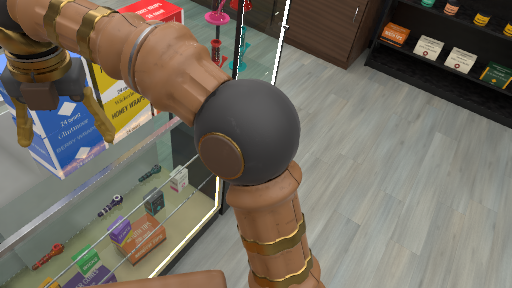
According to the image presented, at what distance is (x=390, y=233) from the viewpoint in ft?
6.964

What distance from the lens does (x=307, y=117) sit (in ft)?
9.121

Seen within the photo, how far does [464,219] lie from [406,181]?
16.49 inches

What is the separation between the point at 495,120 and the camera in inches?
119.47

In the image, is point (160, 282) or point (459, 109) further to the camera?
point (459, 109)

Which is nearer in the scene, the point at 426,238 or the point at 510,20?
the point at 426,238

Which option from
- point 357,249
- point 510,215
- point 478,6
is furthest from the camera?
point 478,6

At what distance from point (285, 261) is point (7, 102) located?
80.6cm

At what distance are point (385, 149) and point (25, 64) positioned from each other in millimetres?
2565

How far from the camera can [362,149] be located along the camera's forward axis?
8.538 ft

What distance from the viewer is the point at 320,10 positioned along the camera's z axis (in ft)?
10.095

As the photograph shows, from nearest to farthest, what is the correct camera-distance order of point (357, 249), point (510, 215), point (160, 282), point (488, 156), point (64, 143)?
point (160, 282) → point (64, 143) → point (357, 249) → point (510, 215) → point (488, 156)

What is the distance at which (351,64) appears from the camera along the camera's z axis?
3.402 metres

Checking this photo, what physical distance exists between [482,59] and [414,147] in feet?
3.949

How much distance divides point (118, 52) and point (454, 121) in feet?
10.641

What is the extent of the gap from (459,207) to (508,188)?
1.650 feet

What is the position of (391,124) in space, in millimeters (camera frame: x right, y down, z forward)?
(1115, -160, 2847)

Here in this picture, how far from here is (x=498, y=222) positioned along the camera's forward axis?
2282mm

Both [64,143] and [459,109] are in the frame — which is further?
[459,109]

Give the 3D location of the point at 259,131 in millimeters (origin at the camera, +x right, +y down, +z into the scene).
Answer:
(3, -9, 262)

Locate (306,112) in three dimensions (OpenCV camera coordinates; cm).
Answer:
(41.2, -25.7, 282.2)

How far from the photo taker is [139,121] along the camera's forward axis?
1.093 metres

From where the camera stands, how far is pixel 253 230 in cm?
32.2
